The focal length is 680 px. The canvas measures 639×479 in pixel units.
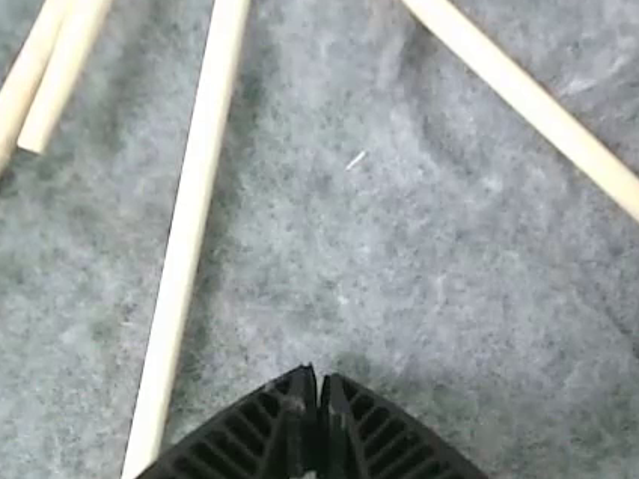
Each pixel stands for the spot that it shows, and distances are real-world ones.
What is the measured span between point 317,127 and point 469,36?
0.032 m

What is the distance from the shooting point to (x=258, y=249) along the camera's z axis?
0.421ft

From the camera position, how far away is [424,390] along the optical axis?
0.128 meters

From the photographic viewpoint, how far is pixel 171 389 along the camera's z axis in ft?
0.417

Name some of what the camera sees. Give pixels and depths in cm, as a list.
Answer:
- loose chopstick (198,190): 12.4 cm

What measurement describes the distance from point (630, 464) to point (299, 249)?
7.7cm

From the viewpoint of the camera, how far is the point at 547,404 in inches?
5.02

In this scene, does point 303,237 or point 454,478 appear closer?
point 454,478

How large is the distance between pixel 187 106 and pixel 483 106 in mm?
54

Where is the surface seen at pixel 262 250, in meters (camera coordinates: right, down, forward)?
(-0.011, 0.002, 0.128)

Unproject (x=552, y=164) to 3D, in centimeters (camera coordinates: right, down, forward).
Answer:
(4.4, -1.4, 12.6)

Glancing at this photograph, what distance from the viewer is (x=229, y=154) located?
0.128m

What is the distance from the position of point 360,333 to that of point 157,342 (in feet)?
0.123

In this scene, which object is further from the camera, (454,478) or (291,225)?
(291,225)

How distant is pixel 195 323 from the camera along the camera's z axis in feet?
0.424

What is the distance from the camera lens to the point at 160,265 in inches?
5.07

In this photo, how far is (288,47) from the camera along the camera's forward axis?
0.127 m
